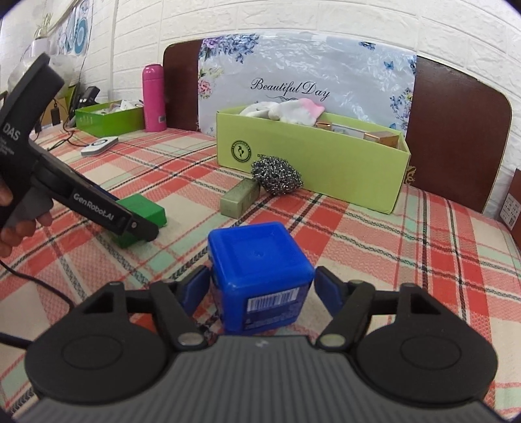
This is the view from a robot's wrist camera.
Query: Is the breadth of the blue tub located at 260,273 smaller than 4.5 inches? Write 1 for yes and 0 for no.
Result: 1
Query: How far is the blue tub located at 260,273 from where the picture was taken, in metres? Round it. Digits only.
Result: 0.11
